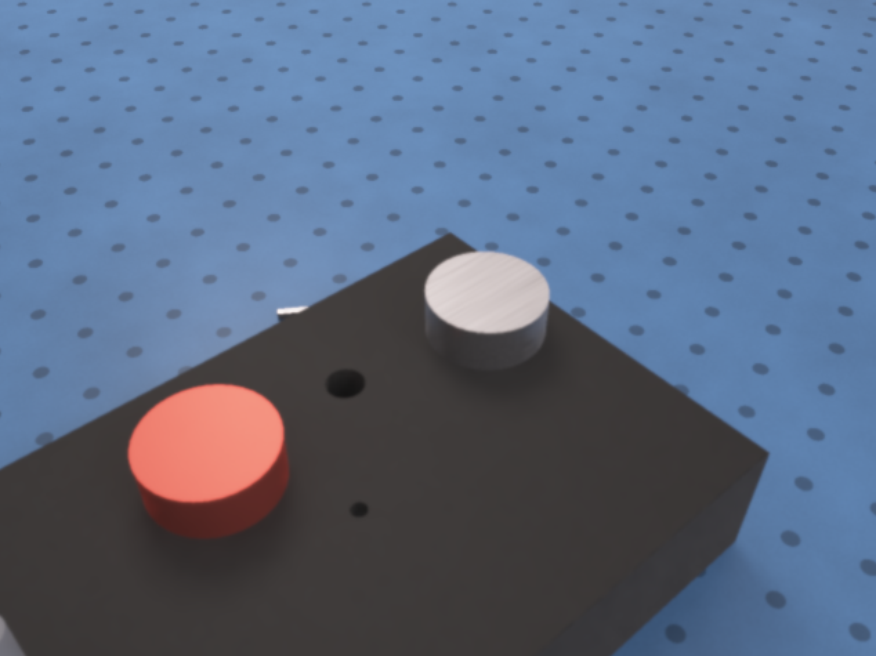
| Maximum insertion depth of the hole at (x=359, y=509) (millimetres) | 3 |
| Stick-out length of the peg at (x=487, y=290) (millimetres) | 13 |
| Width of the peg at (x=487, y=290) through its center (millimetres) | 31 |
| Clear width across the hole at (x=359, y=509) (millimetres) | 4 |
